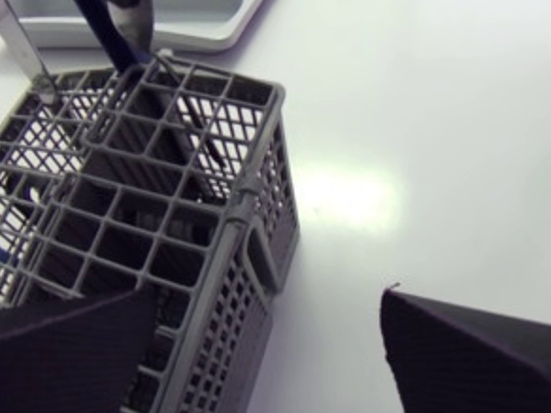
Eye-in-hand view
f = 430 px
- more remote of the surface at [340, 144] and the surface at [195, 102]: the surface at [340, 144]
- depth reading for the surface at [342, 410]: 21.3 cm
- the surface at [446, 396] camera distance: 6.8 cm
